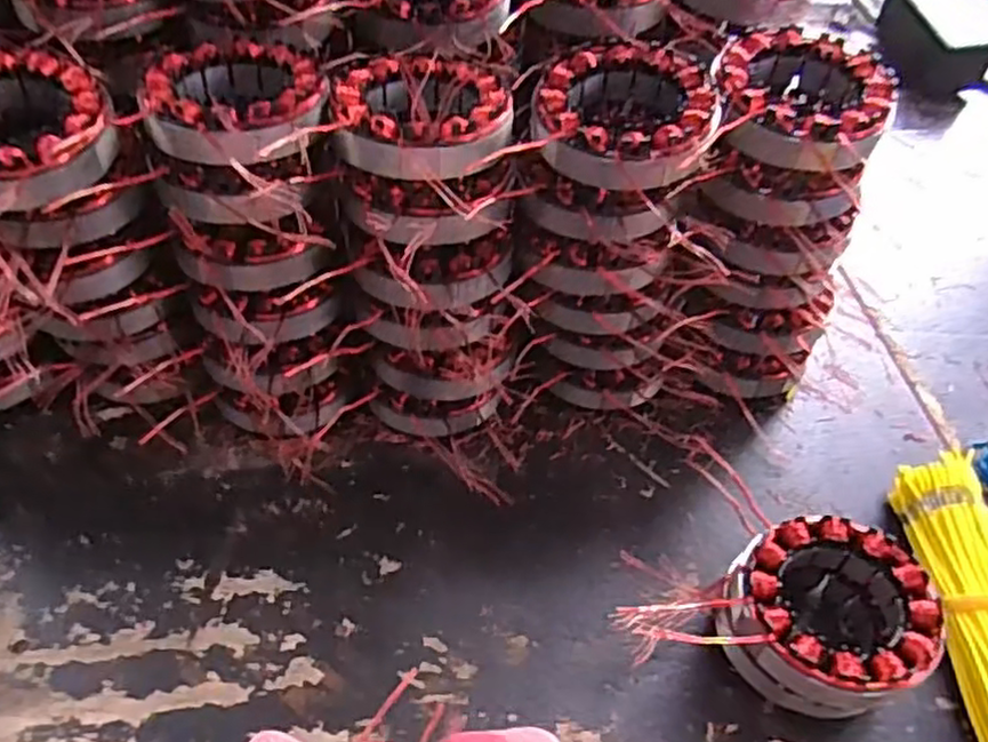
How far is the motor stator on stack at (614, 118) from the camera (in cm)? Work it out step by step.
Endpoints: (530, 116), (721, 116)
Real span ≈ 9.5 cm
Span in pixels = 721 − 530 = 191 px
Focal length ≈ 790 px
Distance from the camera = focal length × real span ÷ span in pixels = 790 × 9.5 ÷ 191 = 39.3 cm
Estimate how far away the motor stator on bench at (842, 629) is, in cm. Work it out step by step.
Endpoints: (712, 616), (944, 618)
Real span ≈ 11.2 cm
Span in pixels = √((944 − 712)² + (618 − 616)²) = 232 px
Distance from the camera = focal length × real span ÷ span in pixels = 790 × 11.2 ÷ 232 = 38.1 cm
